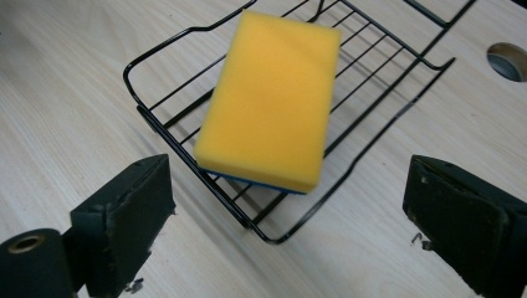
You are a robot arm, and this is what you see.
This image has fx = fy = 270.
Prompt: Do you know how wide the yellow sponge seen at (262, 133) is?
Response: 0.067 m.

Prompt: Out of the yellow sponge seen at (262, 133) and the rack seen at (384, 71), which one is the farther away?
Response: The rack.

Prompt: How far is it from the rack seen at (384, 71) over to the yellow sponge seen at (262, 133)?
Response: 0.172 m.

